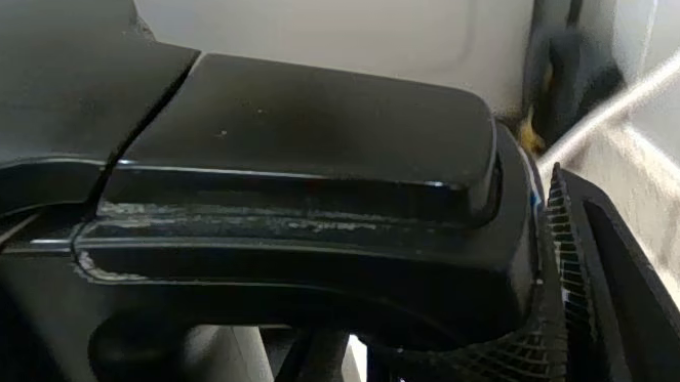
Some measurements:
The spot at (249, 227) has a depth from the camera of 7.1 centimetres.
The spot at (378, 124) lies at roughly 8.0 centimetres from the camera.
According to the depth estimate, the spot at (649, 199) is 34.9 centimetres from the camera.
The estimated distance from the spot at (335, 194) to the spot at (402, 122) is 1.6 centimetres.
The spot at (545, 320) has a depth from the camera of 7.6 centimetres.
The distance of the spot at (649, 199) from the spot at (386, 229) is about 32.4 centimetres.
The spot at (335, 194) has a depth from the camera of 7.0 centimetres.
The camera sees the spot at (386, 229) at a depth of 7.0 centimetres.
